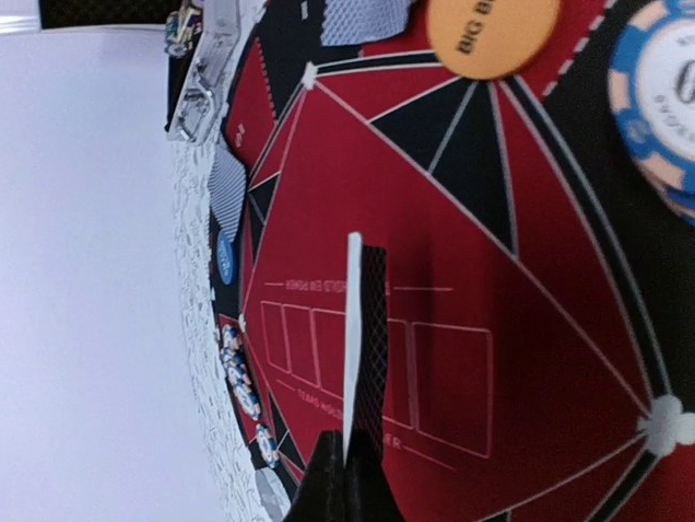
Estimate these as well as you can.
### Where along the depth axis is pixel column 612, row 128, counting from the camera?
About 6.9 cm.

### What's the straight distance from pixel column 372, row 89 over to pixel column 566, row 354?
About 11.9 cm.

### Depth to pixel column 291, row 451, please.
About 24.4 cm.

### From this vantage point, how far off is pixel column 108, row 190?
About 52.5 cm.

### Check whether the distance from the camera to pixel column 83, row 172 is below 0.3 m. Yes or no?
No.

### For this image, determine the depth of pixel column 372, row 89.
About 14.0 cm.

